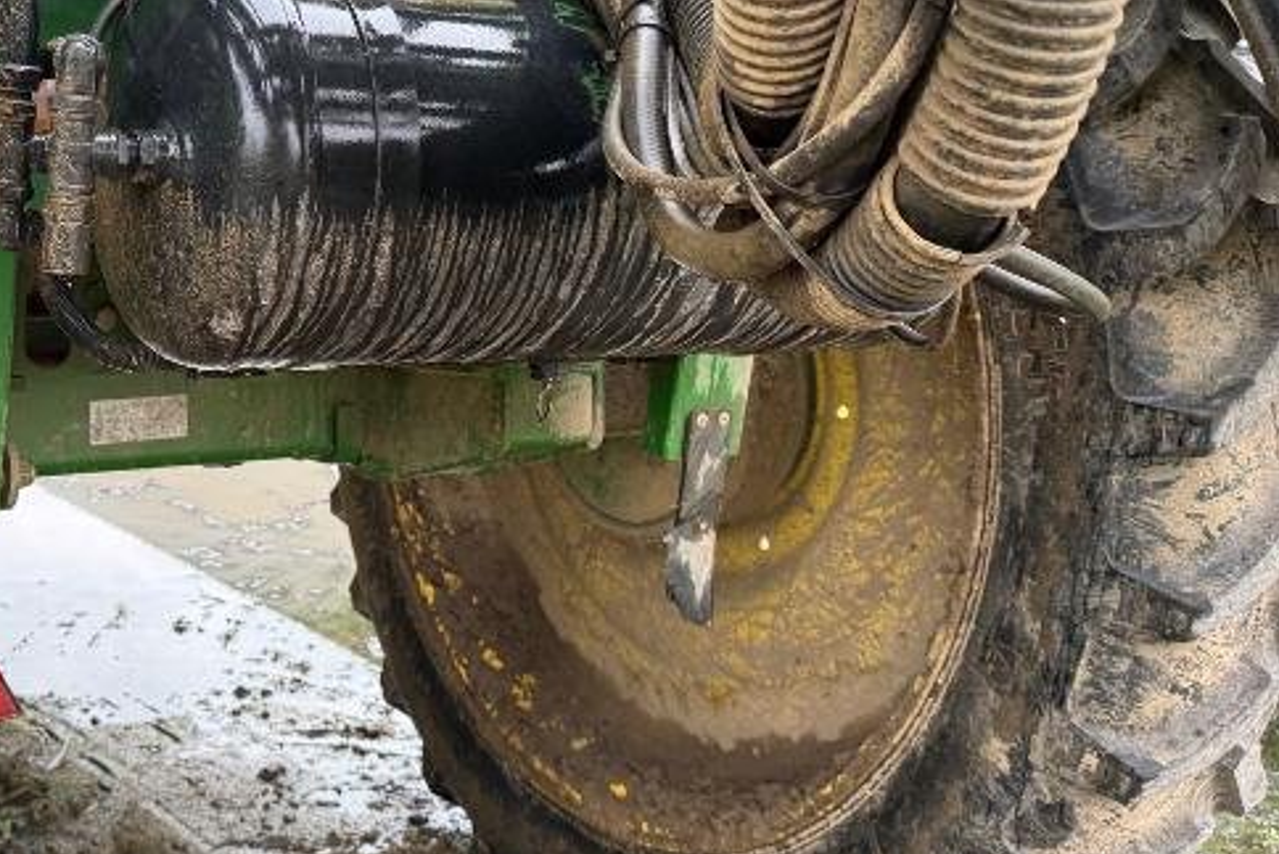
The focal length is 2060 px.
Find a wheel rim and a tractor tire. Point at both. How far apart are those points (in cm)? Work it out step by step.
Wheel rim: at (778, 627), depth ≈ 240.1 cm
Tractor tire: at (918, 601), depth ≈ 223.2 cm
Difference in the image plane ≈ 13.0 cm
Depth difference = 240.1 - 223.2 = 16.9 cm
Distance = √(difference in the image plane² + depth difference²) = √(13.0² + 16.9²) = 21.3 cm
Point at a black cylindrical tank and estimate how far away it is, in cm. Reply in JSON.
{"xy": [376, 175], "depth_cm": 164.5}
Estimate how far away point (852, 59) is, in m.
1.41
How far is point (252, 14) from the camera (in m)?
1.64
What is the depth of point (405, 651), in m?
2.89
